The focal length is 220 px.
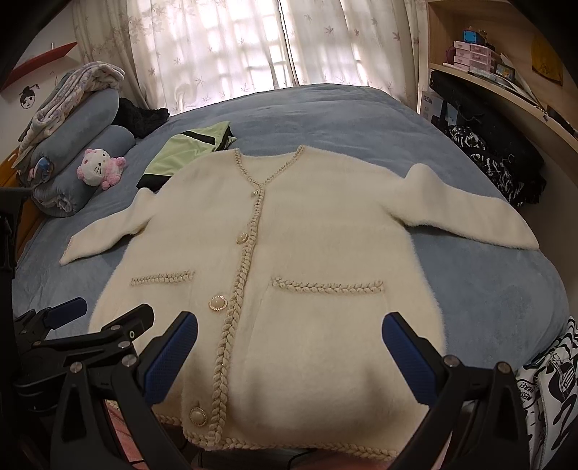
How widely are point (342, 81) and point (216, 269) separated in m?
1.420

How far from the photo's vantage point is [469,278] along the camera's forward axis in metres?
0.247

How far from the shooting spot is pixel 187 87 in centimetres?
106.3

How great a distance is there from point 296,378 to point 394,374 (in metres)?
0.097

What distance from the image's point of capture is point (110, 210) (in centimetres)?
53.1

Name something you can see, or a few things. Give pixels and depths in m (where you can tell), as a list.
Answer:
- pink plush cat (97, 168)
- blue bed (487, 282)
- cream fuzzy cardigan (317, 231): 0.345 m

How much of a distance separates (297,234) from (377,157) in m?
0.331

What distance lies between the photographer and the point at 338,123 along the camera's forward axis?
65.5 centimetres

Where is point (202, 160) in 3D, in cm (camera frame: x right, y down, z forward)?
(-23.5, -23.2, 52.2)

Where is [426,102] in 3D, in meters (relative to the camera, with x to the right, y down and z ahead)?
(0.853, -0.916, 0.971)

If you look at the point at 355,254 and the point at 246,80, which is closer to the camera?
the point at 355,254

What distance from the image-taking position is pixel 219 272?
28.3cm

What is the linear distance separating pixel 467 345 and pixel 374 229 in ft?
0.740

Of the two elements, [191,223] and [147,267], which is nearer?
[147,267]

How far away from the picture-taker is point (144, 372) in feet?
0.185

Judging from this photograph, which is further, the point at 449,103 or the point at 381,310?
the point at 449,103

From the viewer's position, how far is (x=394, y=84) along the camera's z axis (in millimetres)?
954

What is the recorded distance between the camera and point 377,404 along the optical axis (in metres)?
0.161
